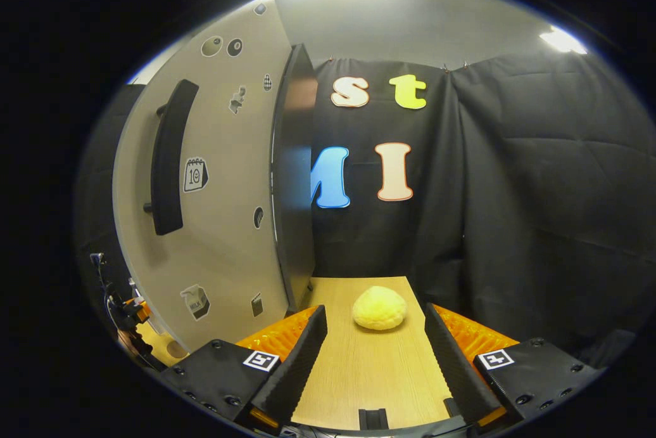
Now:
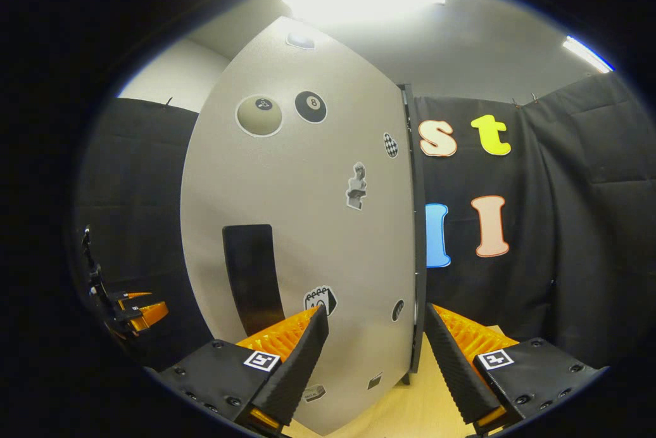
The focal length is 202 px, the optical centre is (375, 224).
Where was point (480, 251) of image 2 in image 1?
[381, 195]
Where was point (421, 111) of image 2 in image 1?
[341, 70]
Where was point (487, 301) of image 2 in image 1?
[393, 251]
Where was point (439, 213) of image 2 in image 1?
[339, 155]
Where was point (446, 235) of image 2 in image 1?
[346, 177]
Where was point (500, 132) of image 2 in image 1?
[418, 90]
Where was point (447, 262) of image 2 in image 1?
[346, 203]
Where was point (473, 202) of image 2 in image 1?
[377, 148]
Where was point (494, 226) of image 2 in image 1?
[397, 171]
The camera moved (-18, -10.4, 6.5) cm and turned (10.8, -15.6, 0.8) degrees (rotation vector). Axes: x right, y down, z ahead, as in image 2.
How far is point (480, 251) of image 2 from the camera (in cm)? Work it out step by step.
Same point in image 1: (381, 195)
Lens distortion: too large to triangulate
Estimated depth ≈ 74.3 cm
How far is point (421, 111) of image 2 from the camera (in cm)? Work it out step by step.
Same point in image 1: (341, 70)
Lens distortion: too large to triangulate
Estimated depth ≈ 83.3 cm
